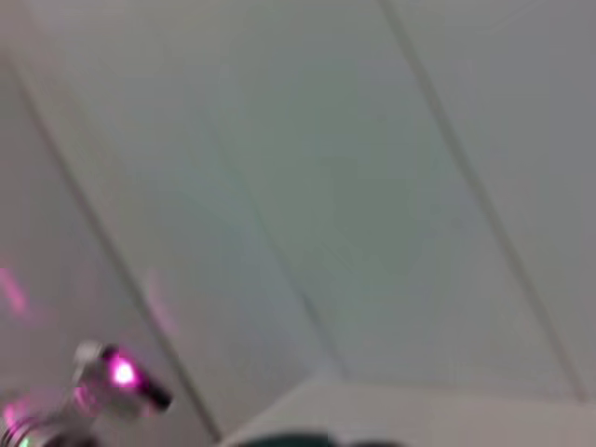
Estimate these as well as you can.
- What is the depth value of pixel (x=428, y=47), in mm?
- It's about 487 mm away.
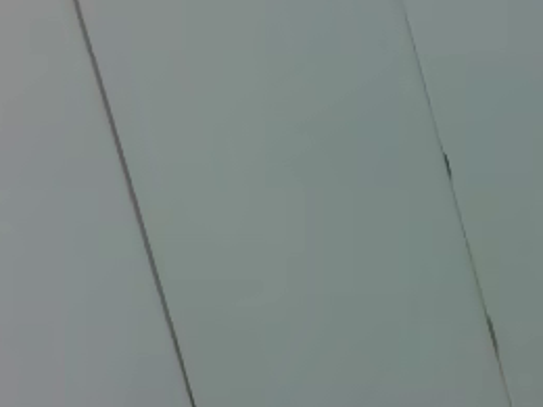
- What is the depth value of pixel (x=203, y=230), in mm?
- It's about 1504 mm away.
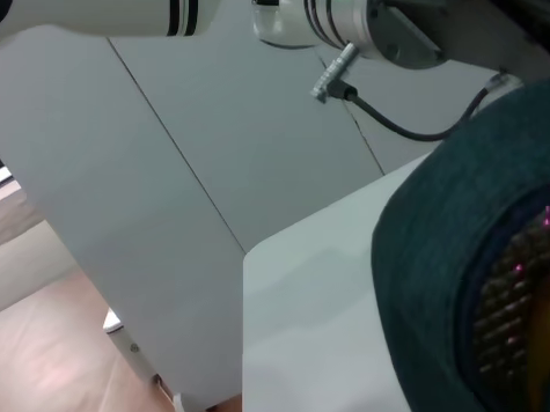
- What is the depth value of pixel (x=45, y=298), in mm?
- It's about 3256 mm away.
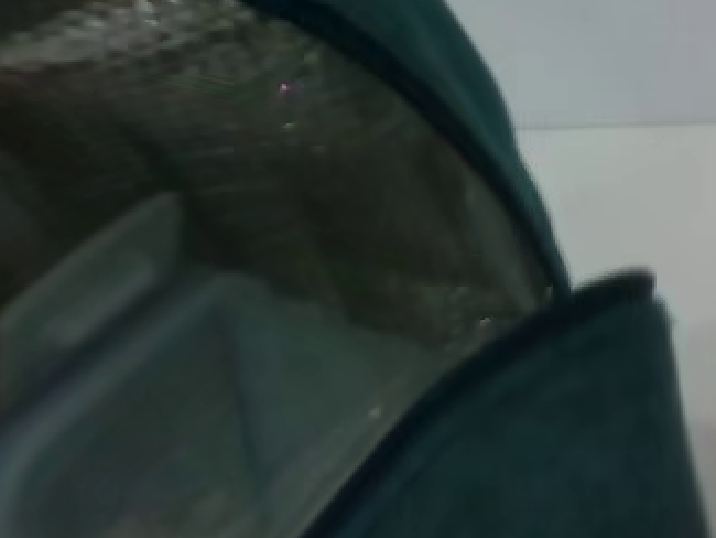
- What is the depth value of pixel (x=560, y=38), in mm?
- It's about 541 mm away.
